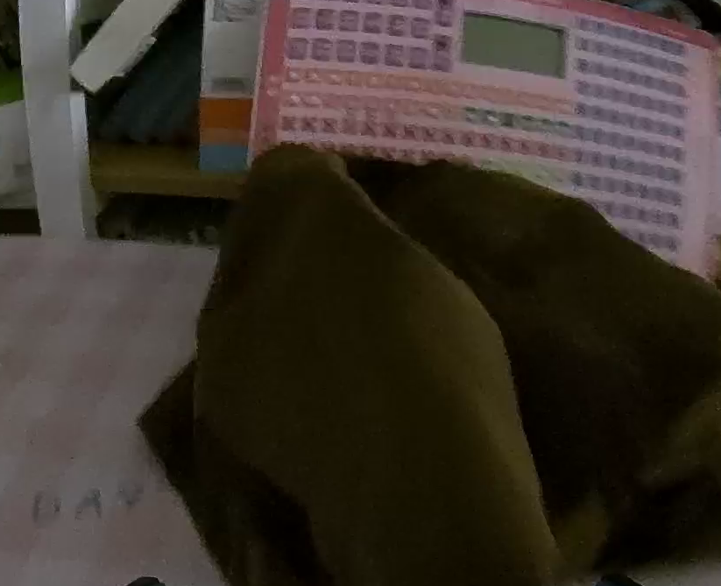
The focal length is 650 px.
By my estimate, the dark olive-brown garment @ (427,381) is 17.1 cm from the camera.
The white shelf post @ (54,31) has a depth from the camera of 37.4 cm.
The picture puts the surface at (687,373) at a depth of 25.0 cm.
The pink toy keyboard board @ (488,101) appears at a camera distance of 39.6 cm.
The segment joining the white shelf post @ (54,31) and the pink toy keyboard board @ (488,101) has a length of 28.2 cm.
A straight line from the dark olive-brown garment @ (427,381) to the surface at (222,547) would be 10.5 cm long.
